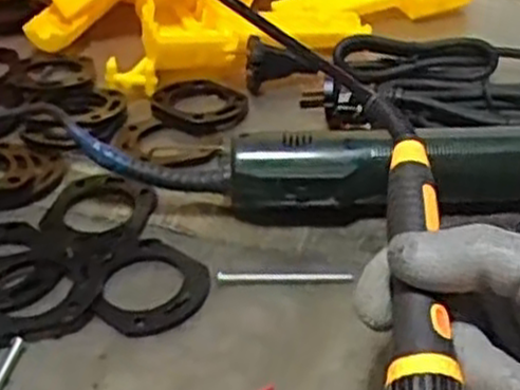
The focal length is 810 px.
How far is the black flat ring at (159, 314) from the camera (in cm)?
36.6
